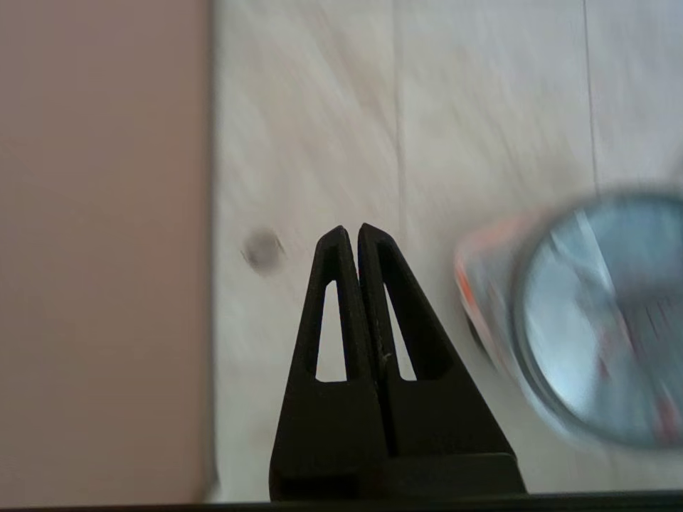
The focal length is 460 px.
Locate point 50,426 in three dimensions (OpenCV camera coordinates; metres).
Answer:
(-0.244, 0.143, 0.371)

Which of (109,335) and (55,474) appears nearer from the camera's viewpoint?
(55,474)

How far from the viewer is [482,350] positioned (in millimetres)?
725

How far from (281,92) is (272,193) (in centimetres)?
17.9

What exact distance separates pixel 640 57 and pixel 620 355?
55.4 centimetres

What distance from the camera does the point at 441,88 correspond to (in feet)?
2.628

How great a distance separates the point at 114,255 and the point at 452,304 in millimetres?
496

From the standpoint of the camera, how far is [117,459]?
441 mm

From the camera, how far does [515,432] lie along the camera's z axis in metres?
0.717

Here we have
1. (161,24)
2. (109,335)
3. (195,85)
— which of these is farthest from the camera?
(195,85)

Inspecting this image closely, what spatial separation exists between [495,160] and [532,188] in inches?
2.97

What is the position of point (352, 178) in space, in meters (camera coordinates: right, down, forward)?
(0.016, -0.129, 0.778)

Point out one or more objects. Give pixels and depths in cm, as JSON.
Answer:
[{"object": "bin", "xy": [634, 198], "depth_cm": 47.5}]

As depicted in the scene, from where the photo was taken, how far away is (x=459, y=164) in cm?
78.3

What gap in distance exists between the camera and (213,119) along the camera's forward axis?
77.7 cm

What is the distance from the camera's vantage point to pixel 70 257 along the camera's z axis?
39.7 centimetres

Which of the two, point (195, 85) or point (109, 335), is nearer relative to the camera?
point (109, 335)

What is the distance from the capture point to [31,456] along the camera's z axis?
0.357 meters
